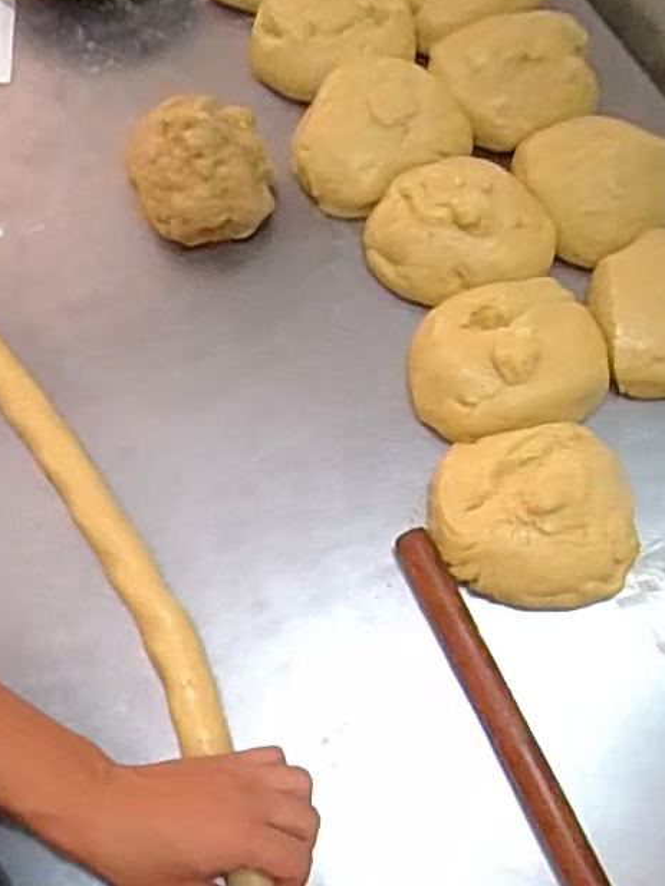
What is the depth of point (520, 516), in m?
0.561
